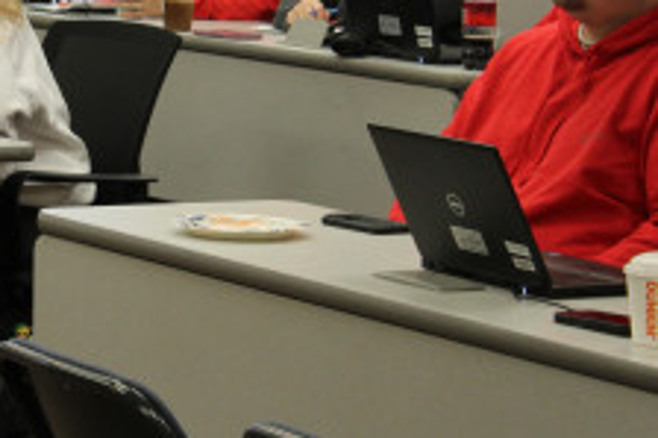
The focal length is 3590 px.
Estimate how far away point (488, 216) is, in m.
4.54
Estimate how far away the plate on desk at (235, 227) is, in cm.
511.1
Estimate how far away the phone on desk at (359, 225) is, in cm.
529.8
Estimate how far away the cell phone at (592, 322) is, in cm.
418.1
